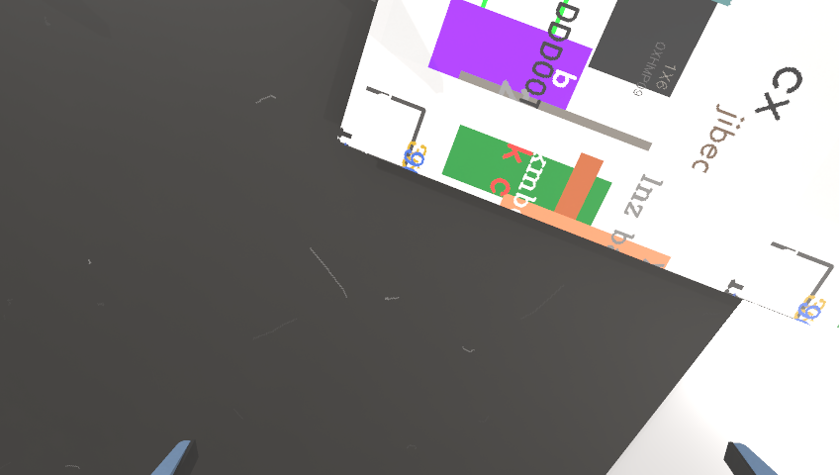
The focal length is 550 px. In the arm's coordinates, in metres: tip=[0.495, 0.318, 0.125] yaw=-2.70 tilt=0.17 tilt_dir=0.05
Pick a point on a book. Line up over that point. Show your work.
Book: at (628, 128)
Going straight down, the gripper lands at: (487, 240)
Error right in the picture ≈ 0.050 m
Error up in the picture ≈ 0.052 m
Picture right, in the arm's axes = (cos(yaw), sin(yaw)) = (cos(-2.70), sin(-2.70)) = (-0.904, -0.427)
Picture up, in the arm's axes = (-sin(yaw), cos(yaw)) = (0.427, -0.904)
Move = error right × picture right + error up × picture up = 0.050 × (-0.904, -0.427) + 0.052 × (0.427, -0.904) = (-0.023, -0.068) m
Goal = tip + move = (0.495, 0.318) + (-0.023, -0.068) = (0.472, 0.250) m
Length of the move = √((-0.023)² + (-0.068)²) = 0.072 m
Lined up to begin with (within 0.02 m)? 0.072 ≥ 0.02, so no
